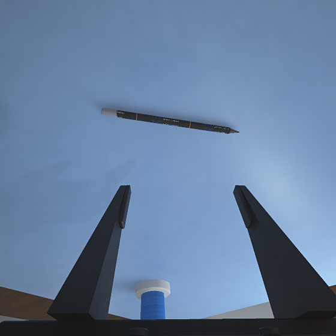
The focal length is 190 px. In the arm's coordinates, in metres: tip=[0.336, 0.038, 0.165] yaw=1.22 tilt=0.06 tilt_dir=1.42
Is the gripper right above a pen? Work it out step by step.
Pen: pixel (166, 121)
Going straight down, the gripper lands at: (169, 113)
Gap right in the picture ≈ -0.003 m
Gap up in the picture ≈ -0.006 m
Picture right, in the arm's axes = (cos(yaw), sin(yaw)) = (cos(1.22), sin(1.22)) = (0.344, 0.939)
Picture up, in the arm's axes = (-sin(yaw), cos(yaw)) = (-0.939, 0.344)
Move = gap right · picture right + gap up · picture up = -0.003 · (0.344, 0.939) + (-0.006) · (-0.939, 0.344) = (0.005, -0.005) m
Target = tip + move = (0.336, 0.038) + (0.005, -0.005) = (0.341, 0.033) m
Distance to move = √(0.005² + (-0.005)²) = 0.007 m
Lined up (within 0.02 m)? 0.007 < 0.02, so yes
